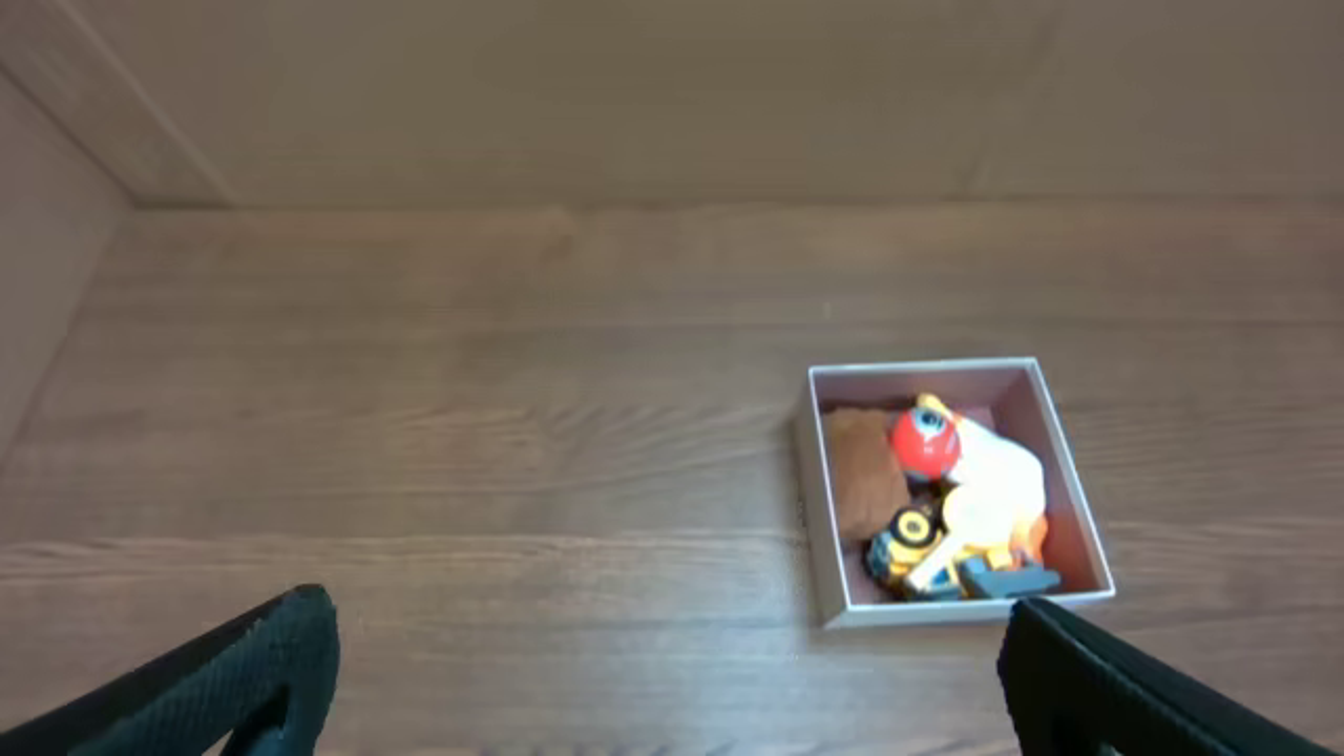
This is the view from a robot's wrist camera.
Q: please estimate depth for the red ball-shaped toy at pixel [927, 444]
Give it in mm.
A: 535 millimeters
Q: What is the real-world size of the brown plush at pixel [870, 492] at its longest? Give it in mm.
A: 97 millimeters
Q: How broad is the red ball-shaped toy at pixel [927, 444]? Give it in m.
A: 0.056 meters
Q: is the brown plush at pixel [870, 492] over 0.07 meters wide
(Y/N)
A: N
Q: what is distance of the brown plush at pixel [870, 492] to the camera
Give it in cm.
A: 52.4 centimeters
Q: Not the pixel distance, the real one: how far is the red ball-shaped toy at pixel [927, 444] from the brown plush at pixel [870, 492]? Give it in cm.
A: 6.1 centimeters
